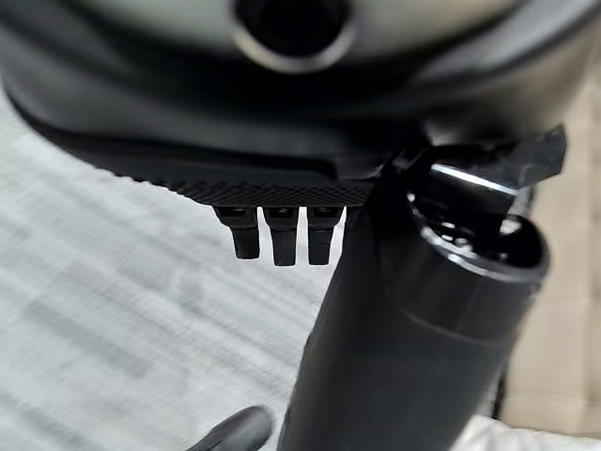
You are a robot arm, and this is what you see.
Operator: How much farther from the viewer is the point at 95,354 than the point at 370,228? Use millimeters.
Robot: 479 mm.
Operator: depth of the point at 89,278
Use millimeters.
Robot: 579 mm.
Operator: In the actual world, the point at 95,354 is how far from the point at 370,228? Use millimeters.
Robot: 688 mm.
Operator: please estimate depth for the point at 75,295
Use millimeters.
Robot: 566 mm.
